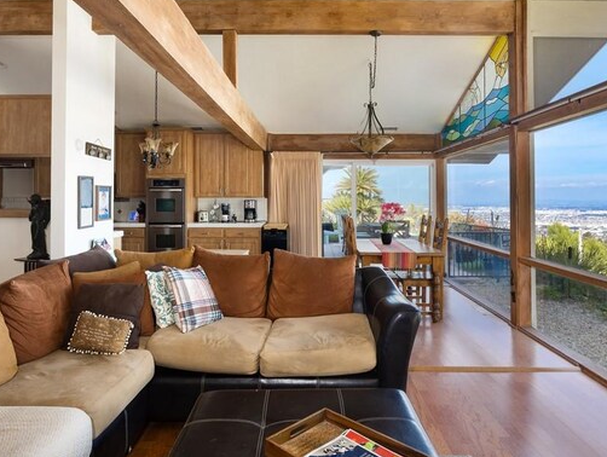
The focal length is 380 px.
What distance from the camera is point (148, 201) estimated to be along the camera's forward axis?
6.06 m

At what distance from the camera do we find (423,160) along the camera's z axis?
647 centimetres

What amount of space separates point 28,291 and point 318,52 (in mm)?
4054

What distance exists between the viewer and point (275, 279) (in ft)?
9.48

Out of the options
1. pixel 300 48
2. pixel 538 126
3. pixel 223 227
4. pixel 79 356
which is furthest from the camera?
pixel 223 227

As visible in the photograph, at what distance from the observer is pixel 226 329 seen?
2.46 meters

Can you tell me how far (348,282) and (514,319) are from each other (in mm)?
2149

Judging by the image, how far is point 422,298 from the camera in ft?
13.6

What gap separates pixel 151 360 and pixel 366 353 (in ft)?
4.05

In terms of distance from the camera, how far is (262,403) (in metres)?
1.68

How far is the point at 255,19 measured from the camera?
139 inches

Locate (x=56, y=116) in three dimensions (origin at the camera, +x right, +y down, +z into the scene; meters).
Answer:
(-2.05, -0.93, 3.03)

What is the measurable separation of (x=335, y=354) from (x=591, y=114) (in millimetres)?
2673

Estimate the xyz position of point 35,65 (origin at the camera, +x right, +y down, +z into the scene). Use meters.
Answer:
(-3.40, -2.07, 4.61)

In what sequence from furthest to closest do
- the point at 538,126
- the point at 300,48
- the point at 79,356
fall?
the point at 300,48 > the point at 538,126 > the point at 79,356

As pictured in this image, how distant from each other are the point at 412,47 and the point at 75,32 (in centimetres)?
367

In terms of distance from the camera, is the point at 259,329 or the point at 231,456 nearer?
the point at 231,456

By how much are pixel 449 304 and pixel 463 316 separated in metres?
0.49

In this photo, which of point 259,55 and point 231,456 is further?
point 259,55

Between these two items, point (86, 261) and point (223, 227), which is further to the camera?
point (223, 227)

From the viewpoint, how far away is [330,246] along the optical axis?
6.82 m

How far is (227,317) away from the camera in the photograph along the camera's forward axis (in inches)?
109

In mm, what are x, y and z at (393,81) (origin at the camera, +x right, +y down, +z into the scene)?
(1264, -2074, 5189)
